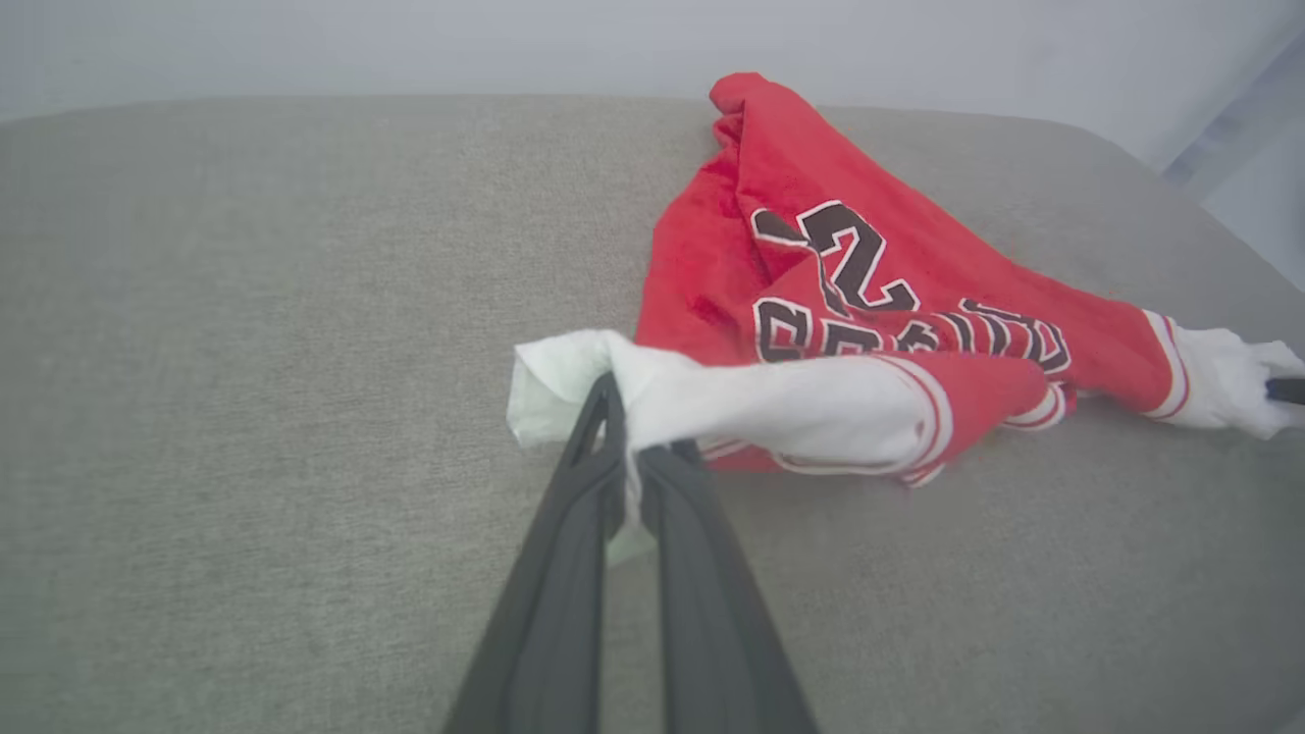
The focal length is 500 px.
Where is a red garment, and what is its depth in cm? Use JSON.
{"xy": [813, 266], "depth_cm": 23.9}
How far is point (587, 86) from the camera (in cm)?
56.7
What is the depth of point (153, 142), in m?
0.31
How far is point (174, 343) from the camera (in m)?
0.21
